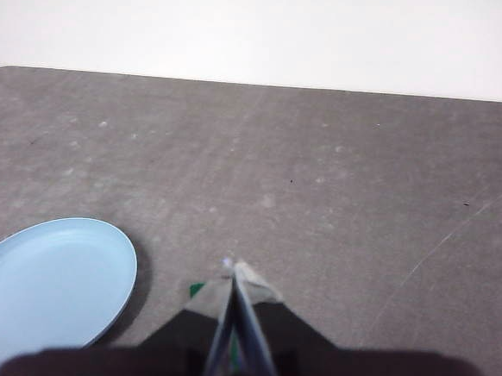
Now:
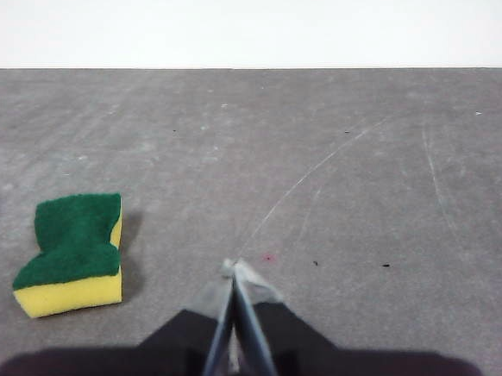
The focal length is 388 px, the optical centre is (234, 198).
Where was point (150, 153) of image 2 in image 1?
[270, 210]
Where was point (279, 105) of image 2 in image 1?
[395, 155]
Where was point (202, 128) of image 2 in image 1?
[317, 181]
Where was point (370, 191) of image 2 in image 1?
[484, 295]
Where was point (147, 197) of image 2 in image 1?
[271, 268]
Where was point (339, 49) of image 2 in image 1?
[468, 80]
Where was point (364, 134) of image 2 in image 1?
[485, 211]
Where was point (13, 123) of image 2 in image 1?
[150, 157]
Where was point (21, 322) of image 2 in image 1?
out of view
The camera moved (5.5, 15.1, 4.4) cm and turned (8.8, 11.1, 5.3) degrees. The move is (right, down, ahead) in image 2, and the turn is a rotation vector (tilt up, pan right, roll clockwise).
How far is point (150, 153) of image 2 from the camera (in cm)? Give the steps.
Same point in image 1: (270, 210)
Lens distortion: small
With the camera's turn undone = (270, 210) rotated by (-8.8, -11.1, -5.3) degrees = (198, 271)
Disparity in y = 271 - 153 = 118 px
Pixels from centre = 271 - 198 = 73 px
Depth = (focal length × move down - pixels from centre × move ahead) / disparity = (388 × 15.1 - 73 × 4.4) / 118 = (5858.8 - 321.2) / 118 = 5537.6 / 118 = 46.9 cm
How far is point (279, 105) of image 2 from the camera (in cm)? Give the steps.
Same point in image 1: (395, 155)
Lens distortion: small
With the camera's turn undone = (395, 155) rotated by (-8.8, -11.1, -5.3) degrees = (310, 205)
Disparity in y = 205 - 105 = 100 px
Pixels from centre = 205 - 198 = 7 px
Depth = (focal length × move down - pixels from centre × move ahead) / disparity = (388 × 15.1 - 7 × 4.4) / 100 = (5858.8 - 30.8) / 100 = 5828 / 100 = 58.3 cm
